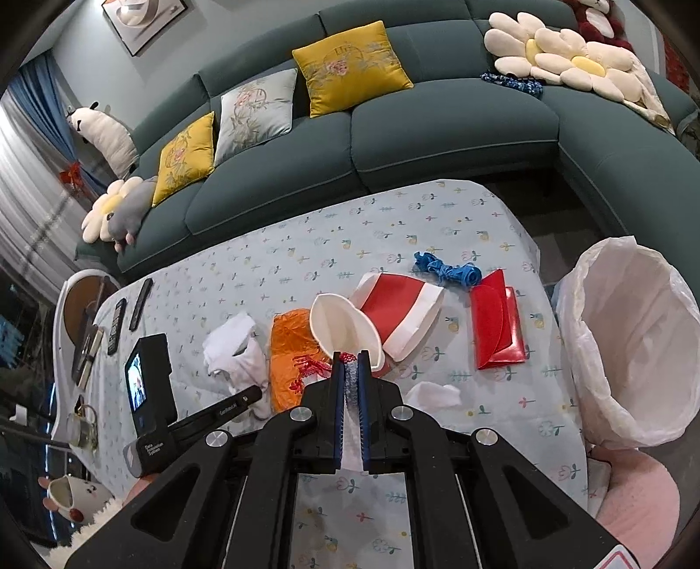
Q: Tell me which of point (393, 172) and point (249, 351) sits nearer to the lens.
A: point (249, 351)
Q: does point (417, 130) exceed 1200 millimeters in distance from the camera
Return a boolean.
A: False
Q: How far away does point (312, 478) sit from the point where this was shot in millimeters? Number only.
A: 233
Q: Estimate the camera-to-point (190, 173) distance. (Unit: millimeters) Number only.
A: 1019
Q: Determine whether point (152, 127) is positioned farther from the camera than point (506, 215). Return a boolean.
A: True
